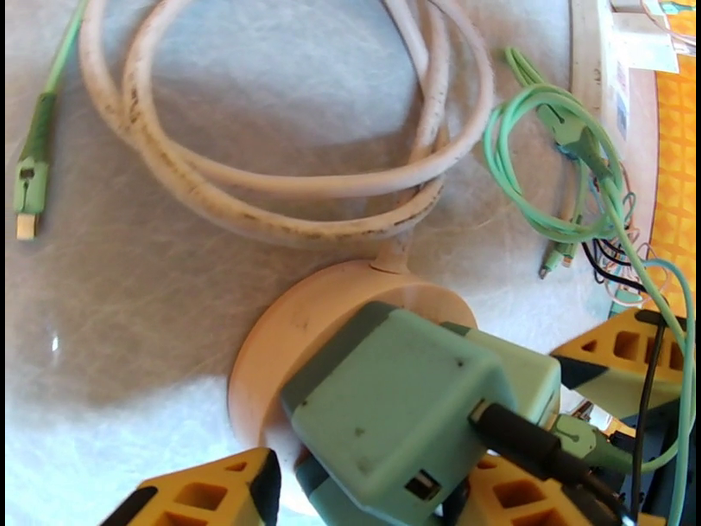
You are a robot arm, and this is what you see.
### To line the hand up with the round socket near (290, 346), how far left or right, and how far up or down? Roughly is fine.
Left: 20 mm and up: 23 mm.

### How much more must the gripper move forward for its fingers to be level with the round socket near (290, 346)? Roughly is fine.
20 mm.

